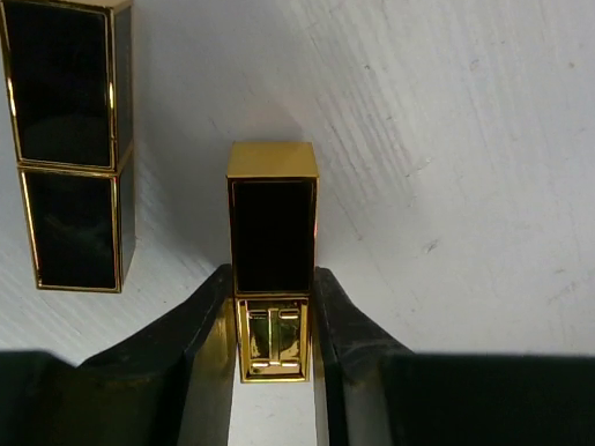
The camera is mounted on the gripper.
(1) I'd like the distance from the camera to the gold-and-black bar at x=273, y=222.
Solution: 121 millimetres
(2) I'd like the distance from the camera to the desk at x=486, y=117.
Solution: 138 millimetres
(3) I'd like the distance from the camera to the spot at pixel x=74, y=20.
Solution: 93 millimetres
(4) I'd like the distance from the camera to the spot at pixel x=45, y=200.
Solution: 111 millimetres
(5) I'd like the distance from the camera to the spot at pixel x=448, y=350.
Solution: 196 millimetres
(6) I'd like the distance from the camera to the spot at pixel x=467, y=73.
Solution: 130 millimetres
